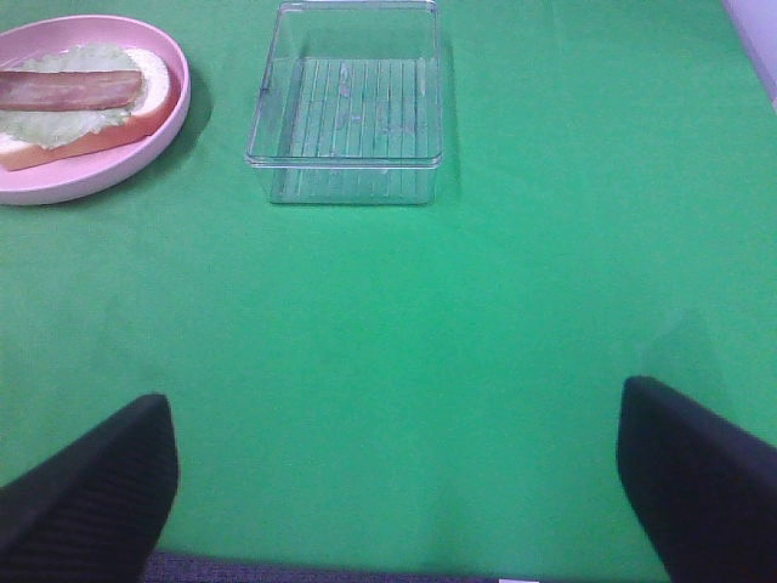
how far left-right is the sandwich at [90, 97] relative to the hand 22.0 centimeters to the left.
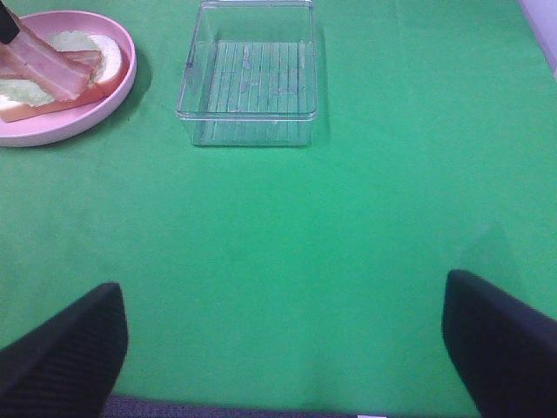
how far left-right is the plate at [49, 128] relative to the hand 21.5 centimeters to the left.
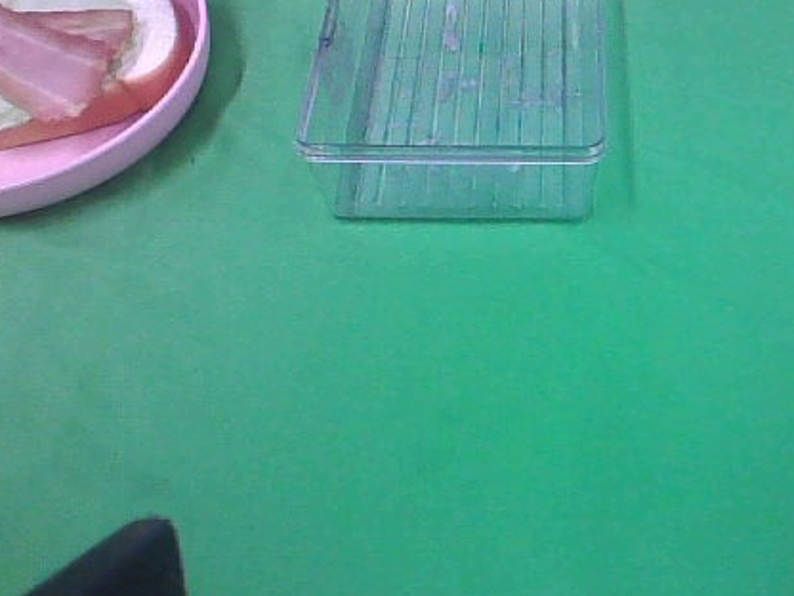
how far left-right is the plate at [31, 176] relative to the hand 21.0 centimeters to the left.
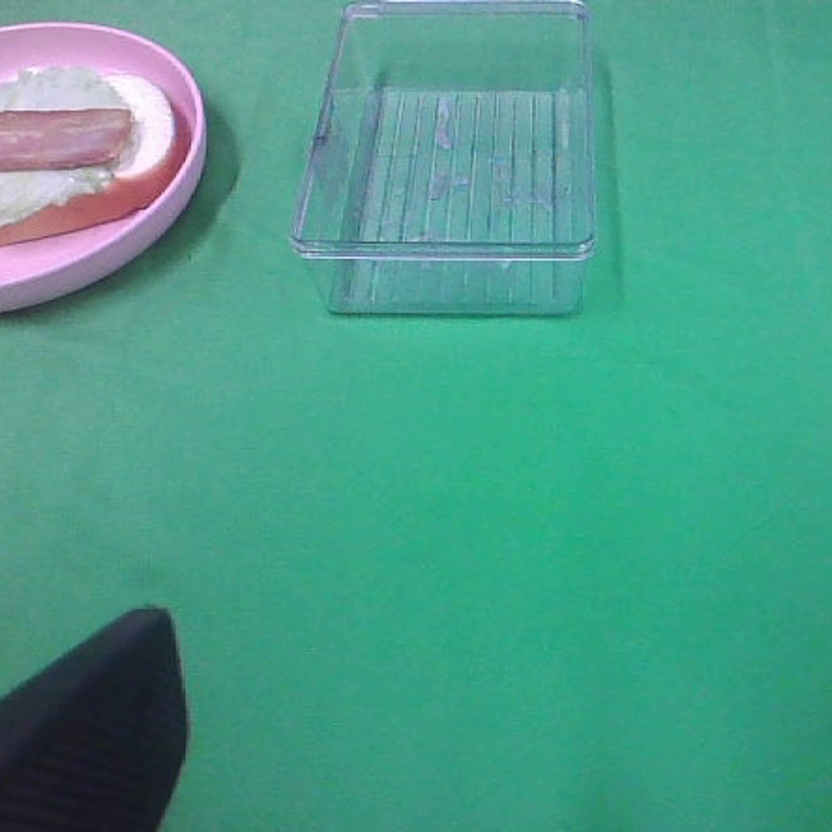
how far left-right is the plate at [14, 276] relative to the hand 23.0 centimeters to the left.
